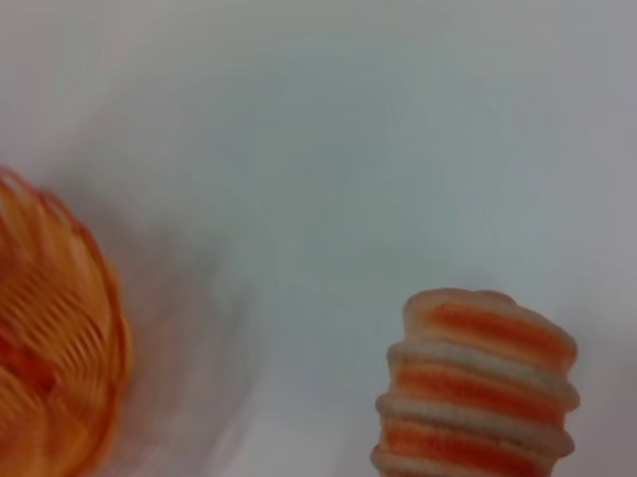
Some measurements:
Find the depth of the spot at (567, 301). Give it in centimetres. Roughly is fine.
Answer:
25
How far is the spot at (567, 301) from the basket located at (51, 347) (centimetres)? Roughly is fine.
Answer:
23
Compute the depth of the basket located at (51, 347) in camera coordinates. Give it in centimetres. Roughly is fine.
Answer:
28
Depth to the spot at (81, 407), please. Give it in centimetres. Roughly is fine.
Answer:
27
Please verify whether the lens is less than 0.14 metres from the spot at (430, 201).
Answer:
Nope
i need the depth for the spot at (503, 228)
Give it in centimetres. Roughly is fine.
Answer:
27
